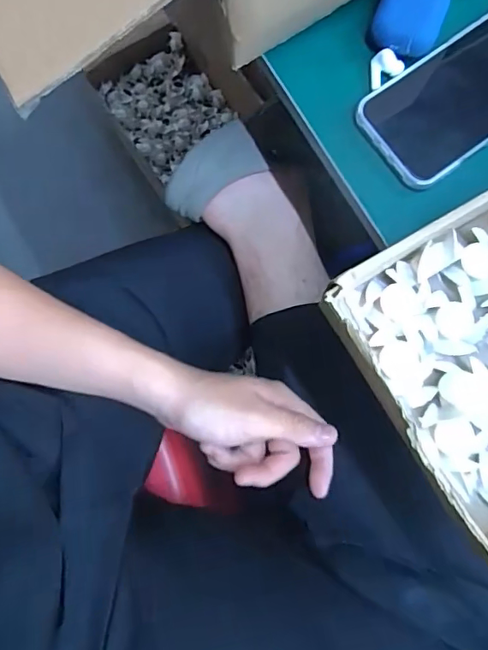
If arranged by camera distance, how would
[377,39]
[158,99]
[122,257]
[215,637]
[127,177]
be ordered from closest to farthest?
[377,39] → [215,637] → [122,257] → [158,99] → [127,177]

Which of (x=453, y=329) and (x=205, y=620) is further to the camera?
(x=205, y=620)

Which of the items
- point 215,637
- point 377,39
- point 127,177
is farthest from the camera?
point 127,177

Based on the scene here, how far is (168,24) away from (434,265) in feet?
3.024

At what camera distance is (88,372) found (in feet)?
1.292

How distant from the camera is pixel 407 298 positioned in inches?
13.75

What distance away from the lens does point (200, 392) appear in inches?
14.58

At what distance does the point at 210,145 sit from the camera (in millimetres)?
483

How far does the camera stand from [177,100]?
40.86 inches

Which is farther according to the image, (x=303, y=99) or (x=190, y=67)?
(x=190, y=67)

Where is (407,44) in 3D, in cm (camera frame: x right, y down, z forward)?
(12.5, -21.4, 36.8)

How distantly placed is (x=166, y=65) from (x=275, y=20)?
2.645ft

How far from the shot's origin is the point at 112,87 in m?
1.047

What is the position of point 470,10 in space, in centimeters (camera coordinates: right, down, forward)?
(18.1, -25.1, 38.1)

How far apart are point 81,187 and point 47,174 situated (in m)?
0.100

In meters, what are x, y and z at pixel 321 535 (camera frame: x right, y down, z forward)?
(0.059, 0.159, 0.404)

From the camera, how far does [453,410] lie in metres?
0.326

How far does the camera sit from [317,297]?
0.471 meters

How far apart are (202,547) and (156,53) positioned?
0.974 metres

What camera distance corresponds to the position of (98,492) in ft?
1.483

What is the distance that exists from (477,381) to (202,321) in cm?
27.7

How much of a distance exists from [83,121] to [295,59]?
0.998 m

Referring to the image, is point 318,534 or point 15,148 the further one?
point 15,148
